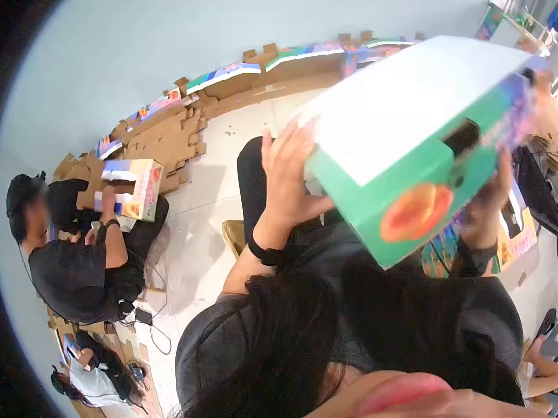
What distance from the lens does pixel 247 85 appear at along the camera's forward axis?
128.6 cm

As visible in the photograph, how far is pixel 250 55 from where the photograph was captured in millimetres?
1087

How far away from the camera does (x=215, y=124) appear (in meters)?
1.31

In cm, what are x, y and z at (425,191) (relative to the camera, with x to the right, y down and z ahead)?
(10.3, -1.3, 12.5)

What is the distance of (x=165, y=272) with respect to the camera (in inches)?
39.78

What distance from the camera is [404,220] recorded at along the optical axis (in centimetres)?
13.7

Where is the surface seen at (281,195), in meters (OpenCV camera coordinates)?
(0.003, -0.017, 0.260)

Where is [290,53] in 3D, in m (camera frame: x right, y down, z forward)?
(0.024, -0.942, 1.045)

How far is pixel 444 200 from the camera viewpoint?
0.456ft

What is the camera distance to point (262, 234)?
318 mm

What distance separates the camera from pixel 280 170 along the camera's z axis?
0.773 feet

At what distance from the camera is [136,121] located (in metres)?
1.30
